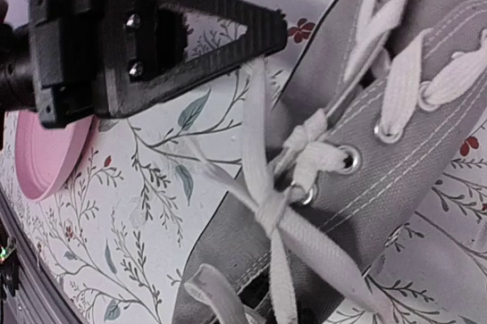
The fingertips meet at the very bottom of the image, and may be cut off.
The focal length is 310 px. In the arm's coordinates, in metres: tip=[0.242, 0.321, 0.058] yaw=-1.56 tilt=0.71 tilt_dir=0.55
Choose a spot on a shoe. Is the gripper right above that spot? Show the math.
Shoe: pixel (422, 45)
Spot straight below the gripper: (332, 286)
Offset right in the picture ~ 0.049 m
Offset up in the picture ~ 0.085 m
Picture right, in the arm's axes = (cos(yaw), sin(yaw)) = (cos(-1.56), sin(-1.56)) = (0.011, -1.000)
Picture up, in the arm's axes = (-sin(yaw), cos(yaw)) = (1.000, 0.011)
Move = offset right * picture right + offset up * picture up = 0.049 * (0.011, -1.000) + 0.085 * (1.000, 0.011) = (0.086, -0.048) m
New position = tip + move = (0.242, 0.321) + (0.086, -0.048) = (0.328, 0.273) m
Length of the move = sqrt(0.086**2 + (-0.048)**2) = 0.098 m
Lined up (within 0.02 m)? 0.098 >= 0.02, so no
